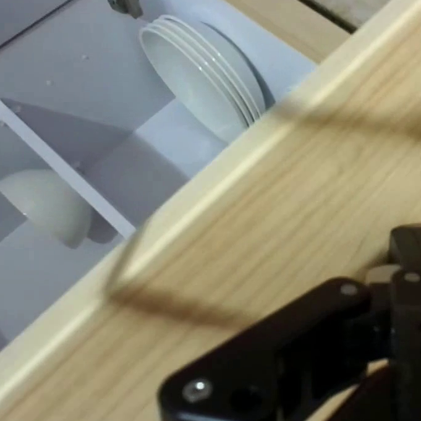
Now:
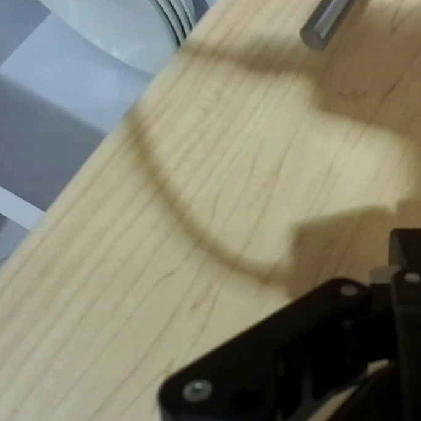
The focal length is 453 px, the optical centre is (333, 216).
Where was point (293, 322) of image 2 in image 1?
on the gripper
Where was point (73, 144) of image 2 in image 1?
[171, 187]
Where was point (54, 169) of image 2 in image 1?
[155, 202]
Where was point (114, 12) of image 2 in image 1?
[211, 105]
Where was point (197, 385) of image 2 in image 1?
on the gripper
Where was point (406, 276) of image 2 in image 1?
on the gripper
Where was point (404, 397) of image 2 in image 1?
on the gripper
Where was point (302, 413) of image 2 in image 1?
on the gripper
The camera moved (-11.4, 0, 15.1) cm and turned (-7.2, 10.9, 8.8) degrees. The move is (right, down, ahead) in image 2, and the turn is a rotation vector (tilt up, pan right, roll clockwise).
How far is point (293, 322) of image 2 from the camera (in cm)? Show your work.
Same point in image 1: it moves with the camera, so can't triangulate
Depth by eye ≈ 10.6 cm
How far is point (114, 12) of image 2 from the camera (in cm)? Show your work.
Same point in image 1: (211, 105)
Lens distortion: small
Corrected for the turn = (211, 105) rotated by (7.2, -10.9, -8.8) degrees = (83, 61)
Parallax in y = 61 − 12 = 49 px
Pixels from centre = 61 − 216 = -155 px
Depth = (focal length × move down − pixels from centre × move ahead) ÷ parallax = (453 × 0 − (-155) × 15.1) ÷ 49 = (0 − (-2340.5)) ÷ 49 = 2340.5 ÷ 49 = 47.8 cm
